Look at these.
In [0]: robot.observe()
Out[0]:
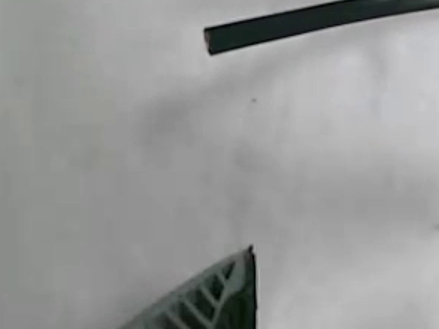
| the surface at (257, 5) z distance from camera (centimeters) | 15.6 |
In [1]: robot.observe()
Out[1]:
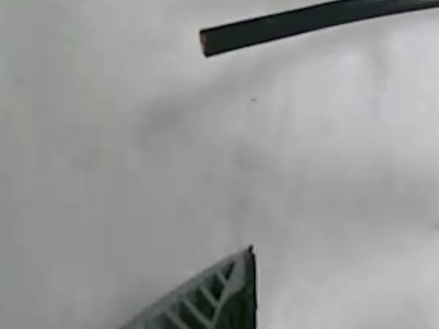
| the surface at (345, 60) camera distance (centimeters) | 15.0 |
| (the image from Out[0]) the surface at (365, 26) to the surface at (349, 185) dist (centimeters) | 3.6 |
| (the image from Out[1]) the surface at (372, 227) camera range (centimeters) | 14.9 |
